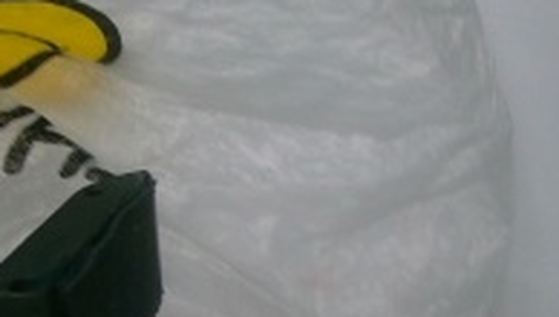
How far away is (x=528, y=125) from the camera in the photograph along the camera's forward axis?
0.646 feet

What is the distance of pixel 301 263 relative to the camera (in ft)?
0.562

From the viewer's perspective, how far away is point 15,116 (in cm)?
19.6

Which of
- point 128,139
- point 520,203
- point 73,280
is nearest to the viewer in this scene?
point 73,280

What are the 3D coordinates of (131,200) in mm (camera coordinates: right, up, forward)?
(-22, -6, 93)

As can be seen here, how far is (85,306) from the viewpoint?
7.5cm

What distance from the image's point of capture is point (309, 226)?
18.0cm

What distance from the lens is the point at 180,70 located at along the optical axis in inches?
9.45

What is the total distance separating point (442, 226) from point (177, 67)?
4.75 inches

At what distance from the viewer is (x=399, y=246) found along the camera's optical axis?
0.171 meters

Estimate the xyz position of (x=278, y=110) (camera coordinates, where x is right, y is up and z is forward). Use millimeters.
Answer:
(0, 16, 218)

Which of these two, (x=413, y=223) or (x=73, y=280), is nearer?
(x=73, y=280)

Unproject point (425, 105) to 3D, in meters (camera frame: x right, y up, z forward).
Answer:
(0.049, 0.018, 0.209)

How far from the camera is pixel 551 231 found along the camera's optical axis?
0.170 m

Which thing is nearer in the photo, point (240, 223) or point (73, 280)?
point (73, 280)

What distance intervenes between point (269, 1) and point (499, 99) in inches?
4.17

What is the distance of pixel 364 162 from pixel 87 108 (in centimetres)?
9.3

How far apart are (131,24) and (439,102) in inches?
5.23

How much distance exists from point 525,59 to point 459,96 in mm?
31

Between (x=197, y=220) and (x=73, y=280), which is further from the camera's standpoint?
(x=197, y=220)

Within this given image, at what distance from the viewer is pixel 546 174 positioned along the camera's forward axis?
0.183 metres

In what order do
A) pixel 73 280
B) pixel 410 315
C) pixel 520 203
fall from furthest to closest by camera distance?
pixel 520 203, pixel 410 315, pixel 73 280

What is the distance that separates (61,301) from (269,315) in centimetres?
9.7
